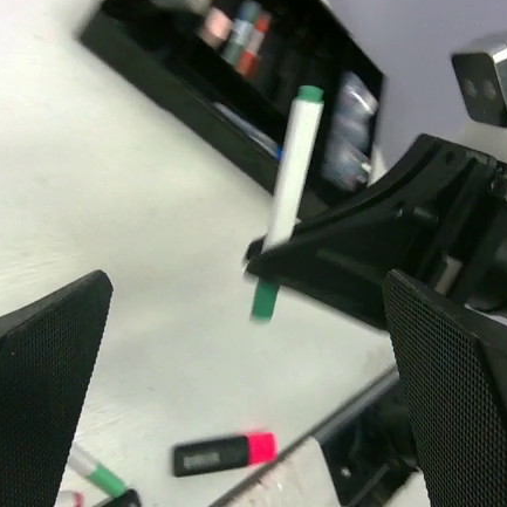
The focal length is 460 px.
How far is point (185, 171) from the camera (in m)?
0.476
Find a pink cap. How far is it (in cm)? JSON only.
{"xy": [262, 443], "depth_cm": 43.0}
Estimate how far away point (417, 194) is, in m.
0.216
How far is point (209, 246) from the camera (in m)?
0.470
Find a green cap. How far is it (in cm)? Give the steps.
Pixel: (265, 296)
Endpoints: (260, 321), (268, 283)
Size in the image = sqrt((268 - 260)**2 + (321 - 283)**2) = 39 px
Real size ~ 2.1 cm
Depth = focal length * real size / size in the image = 460 * 2.1 / 39 = 24.8 cm
